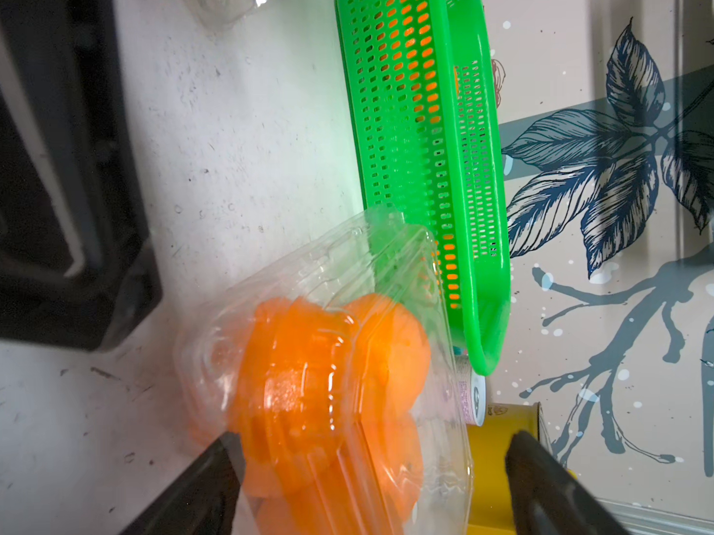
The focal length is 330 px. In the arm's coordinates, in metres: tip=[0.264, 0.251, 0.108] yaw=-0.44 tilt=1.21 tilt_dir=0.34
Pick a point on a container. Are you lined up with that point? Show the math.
Container: pixel (314, 392)
Going straight down, the gripper lands at: (174, 416)
Error right in the picture ~ 0.011 m
Error up in the picture ~ 0.012 m
Picture right, in the arm's axes = (cos(yaw), sin(yaw)) = (cos(-0.44), sin(-0.44)) = (0.905, -0.426)
Picture up, in the arm's axes = (-sin(yaw), cos(yaw)) = (0.426, 0.905)
Move = error right * picture right + error up * picture up = 0.011 * (0.905, -0.426) + 0.012 * (0.426, 0.905) = (0.015, 0.006) m
Goal = tip + move = (0.264, 0.251) + (0.015, 0.006) = (0.279, 0.257) m
Distance to move = sqrt(0.015**2 + 0.006**2) = 0.016 m
Lined up (within 0.02 m)? 0.016 < 0.02, so yes
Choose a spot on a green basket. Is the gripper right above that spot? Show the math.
Green basket: pixel (412, 23)
Going straight down, the gripper lands at: (174, 416)
Error right in the picture ~ 0.088 m
Error up in the picture ~ 0.243 m
Picture right, in the arm's axes = (cos(yaw), sin(yaw)) = (cos(-0.44), sin(-0.44)) = (0.905, -0.426)
Picture up, in the arm's axes = (-sin(yaw), cos(yaw)) = (0.426, 0.905)
Move = error right * picture right + error up * picture up = 0.088 * (0.905, -0.426) + 0.243 * (0.426, 0.905) = (0.183, 0.182) m
Goal = tip + move = (0.264, 0.251) + (0.183, 0.182) = (0.447, 0.433) m
Distance to move = sqrt(0.183**2 + 0.182**2) = 0.258 m
Lined up (within 0.02 m)? 0.258 >= 0.02, so no
